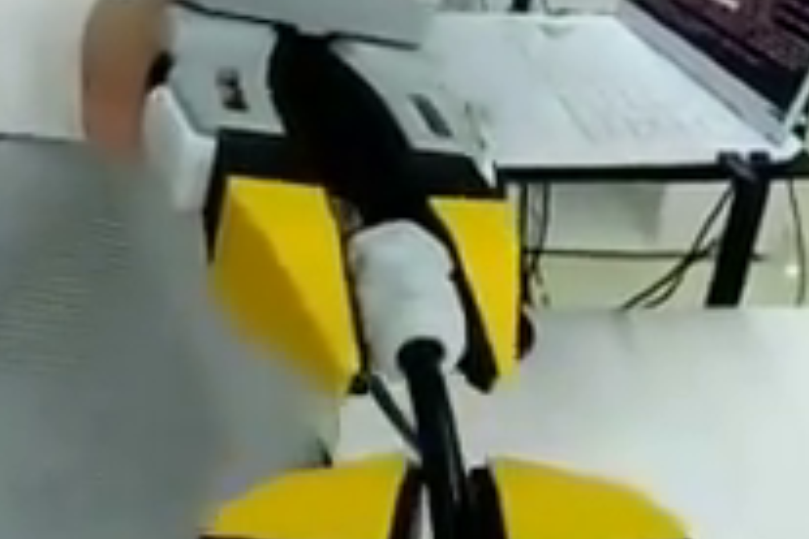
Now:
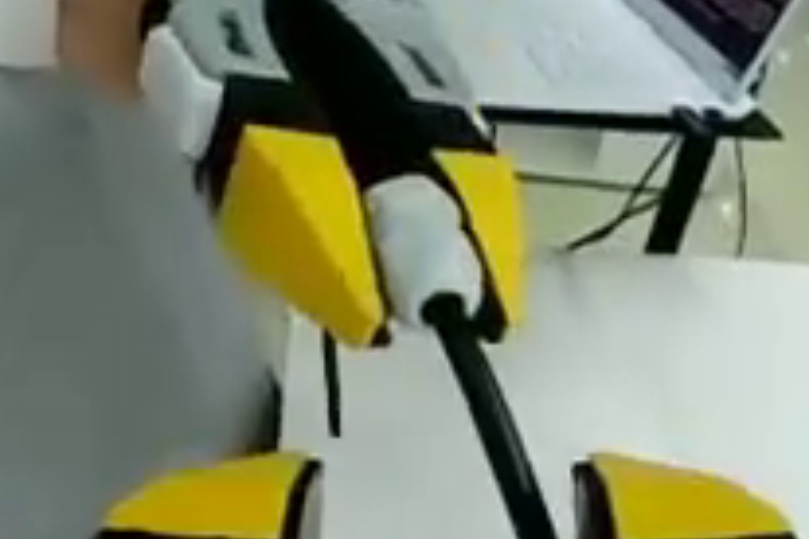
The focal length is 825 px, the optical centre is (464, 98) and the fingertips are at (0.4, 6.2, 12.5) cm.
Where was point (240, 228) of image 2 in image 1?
[230, 281]
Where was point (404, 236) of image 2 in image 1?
[384, 282]
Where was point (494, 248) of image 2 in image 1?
[487, 293]
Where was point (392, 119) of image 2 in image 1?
[390, 168]
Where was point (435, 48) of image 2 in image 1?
[444, 97]
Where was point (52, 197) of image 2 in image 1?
[81, 262]
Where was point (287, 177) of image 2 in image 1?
[265, 227]
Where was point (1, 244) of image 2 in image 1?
[31, 304]
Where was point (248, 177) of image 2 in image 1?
[232, 230]
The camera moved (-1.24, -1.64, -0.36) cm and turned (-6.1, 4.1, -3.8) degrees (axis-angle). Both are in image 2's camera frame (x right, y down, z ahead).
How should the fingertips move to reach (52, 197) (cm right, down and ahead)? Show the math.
Same point in image 1: (81, 262)
Lens distortion: too large to triangulate
Depth by eye ≈ 30.0 cm
Right of the camera ≈ -16.5 cm
Down from the camera ≈ 4.0 cm
Offset = (right, down, depth) - fingertips = (-16.5, 4.0, 30.0) - (0.4, 6.2, 12.5) = (-16.9, -2.2, 17.5) cm
Would the fingertips close on that exact spot? no
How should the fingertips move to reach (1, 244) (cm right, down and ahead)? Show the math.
Same point in image 1: (31, 304)
Lens distortion: too large to triangulate
Depth by eye ≈ 26.8 cm
Right of the camera ≈ -17.1 cm
Down from the camera ≈ 5.4 cm
Offset = (right, down, depth) - fingertips = (-17.1, 5.4, 26.8) - (0.4, 6.2, 12.5) = (-17.5, -0.8, 14.3) cm
Would the fingertips close on that exact spot? no
